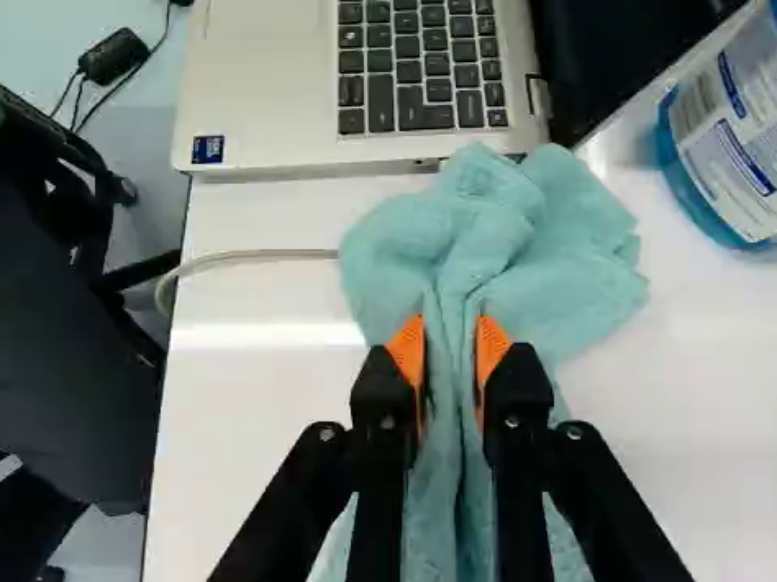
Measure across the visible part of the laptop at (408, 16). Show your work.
Physical span ≈ 22.1 cm
Edges: (190, 16), (528, 16)
Span in the image = 528 - 190 = 338 px
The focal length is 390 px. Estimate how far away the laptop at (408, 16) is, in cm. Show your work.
Distance from the camera = focal length · physical span / span in the image = 390 · 22.1 / 338 = 25.5 cm
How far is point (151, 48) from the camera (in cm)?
118.2
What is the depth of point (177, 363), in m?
0.21
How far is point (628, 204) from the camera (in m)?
0.24
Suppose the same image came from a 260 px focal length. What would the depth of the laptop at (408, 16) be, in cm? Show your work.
Distance from the camera = focal length · physical span / span in the image = 260 · 22.1 / 338 = 17.0 cm
